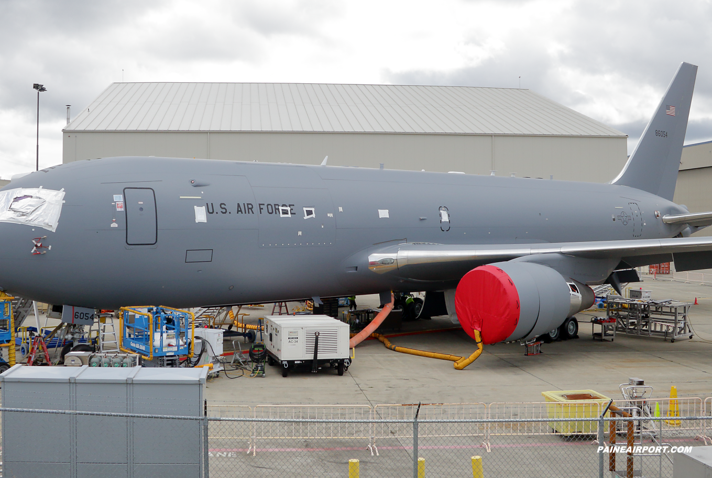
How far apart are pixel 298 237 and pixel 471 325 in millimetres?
4711

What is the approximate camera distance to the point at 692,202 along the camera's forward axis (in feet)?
188

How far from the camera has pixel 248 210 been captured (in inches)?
570

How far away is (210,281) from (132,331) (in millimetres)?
2091

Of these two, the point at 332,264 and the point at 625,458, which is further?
the point at 332,264

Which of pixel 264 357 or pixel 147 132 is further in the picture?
pixel 147 132

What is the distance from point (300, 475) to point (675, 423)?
21.3ft

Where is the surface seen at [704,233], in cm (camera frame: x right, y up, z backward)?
(3026, 51, -5596)

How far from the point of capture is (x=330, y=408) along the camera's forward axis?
1124cm

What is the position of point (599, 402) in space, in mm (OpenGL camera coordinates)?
(3767, -2537, -9945)

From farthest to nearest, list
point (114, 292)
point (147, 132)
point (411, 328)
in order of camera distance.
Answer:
point (147, 132), point (411, 328), point (114, 292)

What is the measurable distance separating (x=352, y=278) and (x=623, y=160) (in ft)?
79.8

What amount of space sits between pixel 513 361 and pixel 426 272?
3.24 meters

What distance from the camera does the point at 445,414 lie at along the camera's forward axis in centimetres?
1111

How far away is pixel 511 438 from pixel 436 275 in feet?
26.1

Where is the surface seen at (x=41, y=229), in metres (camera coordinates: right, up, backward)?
(-6.21, 0.20, -12.18)

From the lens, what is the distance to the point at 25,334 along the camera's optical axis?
16.9 metres

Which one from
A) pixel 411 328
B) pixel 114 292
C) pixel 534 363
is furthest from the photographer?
pixel 411 328

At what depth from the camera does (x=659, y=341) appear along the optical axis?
19.4m

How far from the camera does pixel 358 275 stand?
16.5 meters

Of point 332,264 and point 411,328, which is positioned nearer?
point 332,264

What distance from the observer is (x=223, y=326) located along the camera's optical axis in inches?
790

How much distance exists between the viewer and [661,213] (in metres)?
24.5
